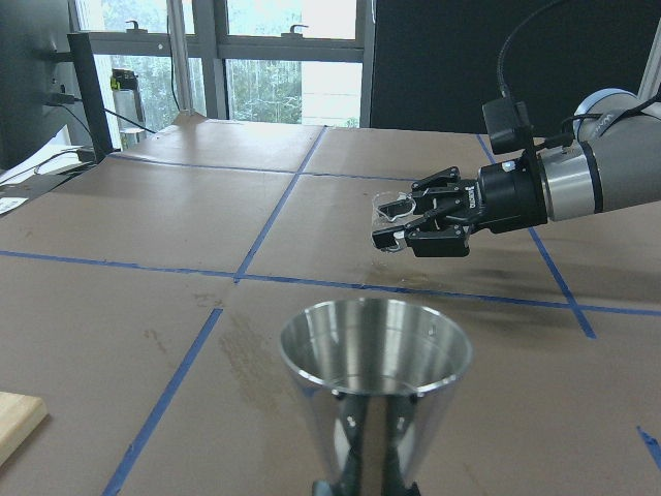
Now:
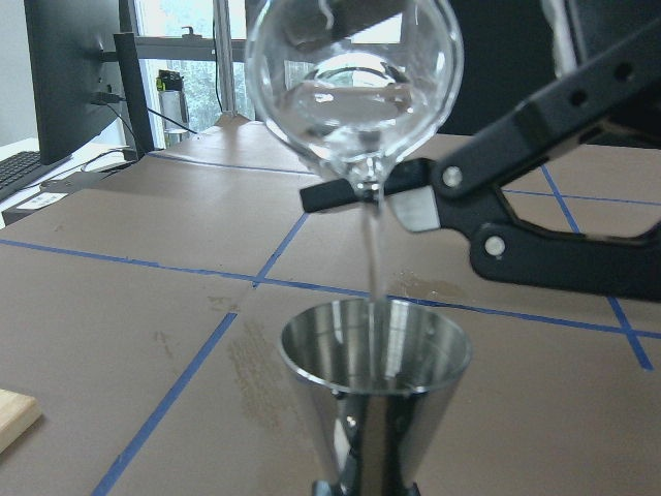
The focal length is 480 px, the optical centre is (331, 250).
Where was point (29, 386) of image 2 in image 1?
[29, 388]
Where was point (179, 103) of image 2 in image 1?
[134, 102]
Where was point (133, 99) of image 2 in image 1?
[91, 100]
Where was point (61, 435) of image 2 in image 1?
[70, 431]
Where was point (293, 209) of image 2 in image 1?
[263, 206]
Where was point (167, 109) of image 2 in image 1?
[123, 108]
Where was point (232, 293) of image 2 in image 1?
[215, 290]
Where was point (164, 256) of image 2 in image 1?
[142, 257]
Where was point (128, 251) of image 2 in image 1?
[105, 254]
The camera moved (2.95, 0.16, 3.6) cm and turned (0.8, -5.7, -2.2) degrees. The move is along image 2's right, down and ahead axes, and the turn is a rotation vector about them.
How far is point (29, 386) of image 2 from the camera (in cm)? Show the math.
In image 1: (29, 388)
Lens distortion: small
With the camera's turn undone = (29, 388) rotated by (-0.8, 5.7, 2.2) degrees = (86, 377)
Disparity in x = 86 - 29 = 57 px
Pixels from centre = 86 - 331 = -245 px
Depth = (focal length * move right - pixels from centre * move ahead) / disparity = (480 * 2.95 - (-245) * 3.6) / 57 = (1416 - (-882)) / 57 = 2298 / 57 = 40.3 cm
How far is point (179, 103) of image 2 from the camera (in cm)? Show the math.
In image 1: (134, 102)
Lens distortion: small
With the camera's turn undone = (134, 102) rotated by (-0.8, 5.7, 2.2) degrees = (194, 108)
Disparity in x = 194 - 179 = 15 px
Pixels from centre = 194 - 331 = -137 px
Depth = (focal length * move right - pixels from centre * move ahead) / disparity = (480 * 2.95 - (-137) * 3.6) / 15 = (1416 - (-493.2)) / 15 = 1909.2 / 15 = 127.3 cm
